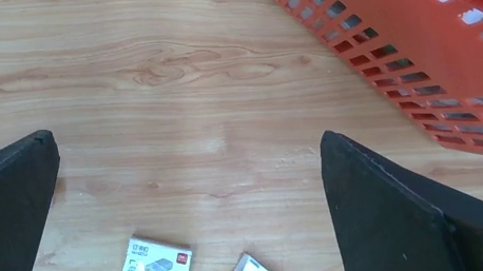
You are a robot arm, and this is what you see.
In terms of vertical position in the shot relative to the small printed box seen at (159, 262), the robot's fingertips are further up.
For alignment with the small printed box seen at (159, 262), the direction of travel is left.
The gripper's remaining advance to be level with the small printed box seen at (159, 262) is 1.9 inches.
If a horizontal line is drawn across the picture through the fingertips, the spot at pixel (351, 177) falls below it.
